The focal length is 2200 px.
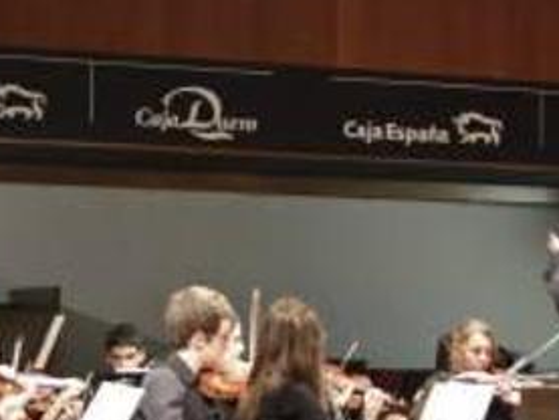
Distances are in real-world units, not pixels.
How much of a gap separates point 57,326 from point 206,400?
4.81ft

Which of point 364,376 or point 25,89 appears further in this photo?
point 25,89

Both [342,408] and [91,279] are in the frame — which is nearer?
[342,408]

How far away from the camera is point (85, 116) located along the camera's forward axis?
1208cm

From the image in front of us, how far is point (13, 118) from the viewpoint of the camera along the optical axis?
1191cm

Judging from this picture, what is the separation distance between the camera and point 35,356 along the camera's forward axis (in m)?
11.3

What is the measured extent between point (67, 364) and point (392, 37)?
2.71 meters

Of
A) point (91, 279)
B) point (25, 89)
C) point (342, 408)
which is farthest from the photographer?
point (91, 279)

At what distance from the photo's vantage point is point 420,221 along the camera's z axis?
49.0 feet

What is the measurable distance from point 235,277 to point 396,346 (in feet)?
4.17

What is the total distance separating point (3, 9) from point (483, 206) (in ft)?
13.9

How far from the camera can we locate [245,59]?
40.9ft

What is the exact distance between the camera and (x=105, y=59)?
39.9 feet

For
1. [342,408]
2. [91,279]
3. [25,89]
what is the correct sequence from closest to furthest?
[342,408]
[25,89]
[91,279]

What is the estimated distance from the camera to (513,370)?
10156mm

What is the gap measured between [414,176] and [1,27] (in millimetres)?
2952

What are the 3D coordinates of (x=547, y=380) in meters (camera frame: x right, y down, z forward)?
(1.31, 0.83, 10.74)

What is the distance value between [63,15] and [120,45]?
35 centimetres

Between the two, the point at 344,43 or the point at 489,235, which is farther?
the point at 489,235

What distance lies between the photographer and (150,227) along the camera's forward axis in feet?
47.6

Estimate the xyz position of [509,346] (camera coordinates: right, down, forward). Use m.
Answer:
(1.57, 0.93, 14.97)

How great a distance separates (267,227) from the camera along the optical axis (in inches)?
576

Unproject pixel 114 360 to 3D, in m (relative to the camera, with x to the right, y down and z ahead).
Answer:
(-0.75, 0.68, 10.05)
